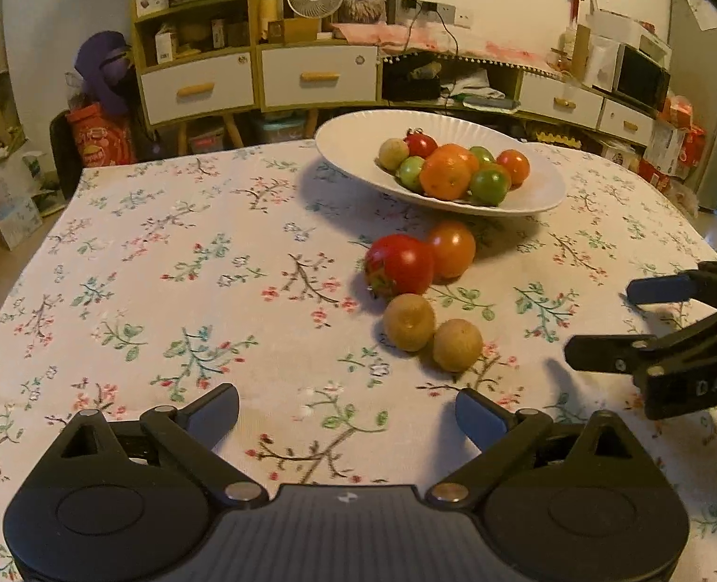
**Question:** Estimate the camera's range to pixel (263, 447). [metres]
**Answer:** 0.132 m.

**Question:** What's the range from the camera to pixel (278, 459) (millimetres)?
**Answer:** 128 mm.

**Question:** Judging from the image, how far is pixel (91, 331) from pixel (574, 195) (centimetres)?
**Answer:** 43.1 cm.

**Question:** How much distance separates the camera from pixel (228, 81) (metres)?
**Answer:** 0.878 m.

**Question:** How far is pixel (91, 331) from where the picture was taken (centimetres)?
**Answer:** 16.5 cm.

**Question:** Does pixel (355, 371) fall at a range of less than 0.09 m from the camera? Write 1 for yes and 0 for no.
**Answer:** 0

